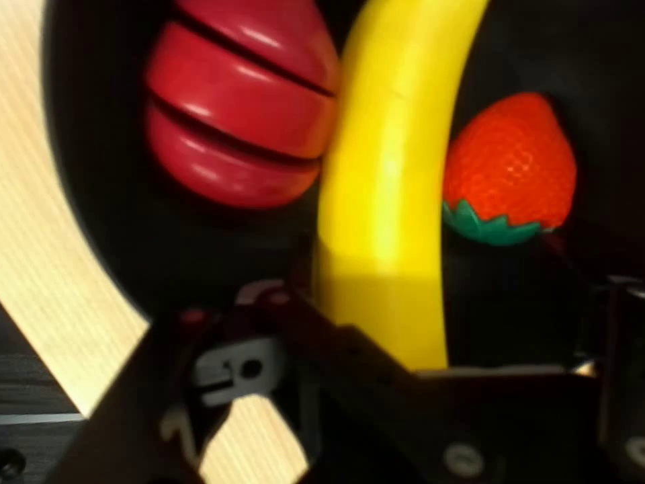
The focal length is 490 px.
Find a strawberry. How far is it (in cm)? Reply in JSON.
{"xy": [512, 165], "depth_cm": 15.9}
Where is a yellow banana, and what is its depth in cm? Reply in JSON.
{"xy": [386, 162], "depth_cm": 13.5}
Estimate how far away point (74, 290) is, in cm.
20.9
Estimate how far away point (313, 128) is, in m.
0.124
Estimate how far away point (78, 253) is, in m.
0.202
